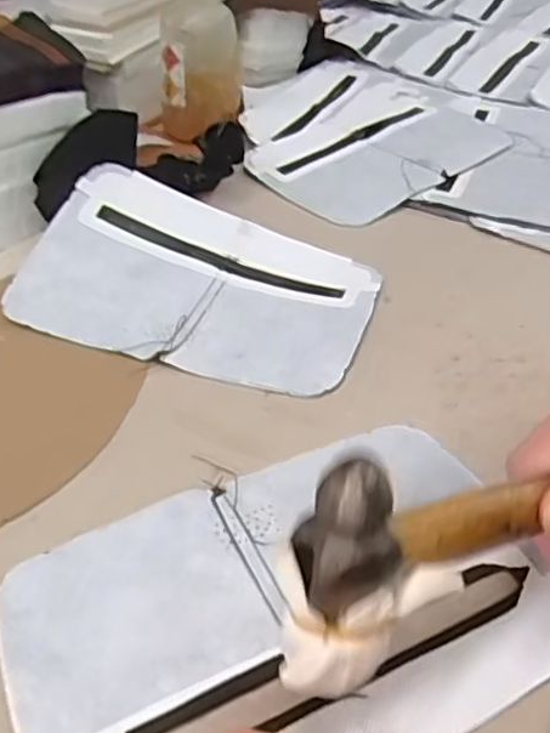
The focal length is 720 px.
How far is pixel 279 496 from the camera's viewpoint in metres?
0.30

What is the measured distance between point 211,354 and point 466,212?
22.7cm

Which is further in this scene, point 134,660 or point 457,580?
point 134,660

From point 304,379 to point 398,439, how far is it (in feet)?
0.20

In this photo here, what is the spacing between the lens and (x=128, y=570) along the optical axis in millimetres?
275

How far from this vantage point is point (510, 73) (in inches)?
27.15

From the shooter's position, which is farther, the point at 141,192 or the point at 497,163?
the point at 497,163

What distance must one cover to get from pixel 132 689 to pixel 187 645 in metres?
0.02

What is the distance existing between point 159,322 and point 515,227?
0.813 ft

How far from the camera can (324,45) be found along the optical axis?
0.69m

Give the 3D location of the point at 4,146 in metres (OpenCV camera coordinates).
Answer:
(-0.161, -0.131, 0.434)

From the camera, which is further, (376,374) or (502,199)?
(502,199)

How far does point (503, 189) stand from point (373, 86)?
20.9cm

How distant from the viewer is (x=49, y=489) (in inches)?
12.07

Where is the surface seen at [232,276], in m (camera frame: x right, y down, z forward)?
(-0.025, -0.054, 0.434)

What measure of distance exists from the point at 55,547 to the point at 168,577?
4.8 centimetres

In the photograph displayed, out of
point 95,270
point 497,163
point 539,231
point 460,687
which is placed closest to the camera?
point 460,687

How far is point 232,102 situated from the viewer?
0.58 metres

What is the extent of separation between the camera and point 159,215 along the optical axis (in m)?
0.45

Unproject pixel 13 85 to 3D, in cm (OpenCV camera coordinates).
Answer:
(-15.1, -16.2, 42.1)

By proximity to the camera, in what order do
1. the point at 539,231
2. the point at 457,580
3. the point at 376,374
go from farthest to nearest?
the point at 539,231
the point at 376,374
the point at 457,580

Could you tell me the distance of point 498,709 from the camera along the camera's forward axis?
23.2cm

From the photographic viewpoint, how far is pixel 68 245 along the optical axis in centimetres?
42.7
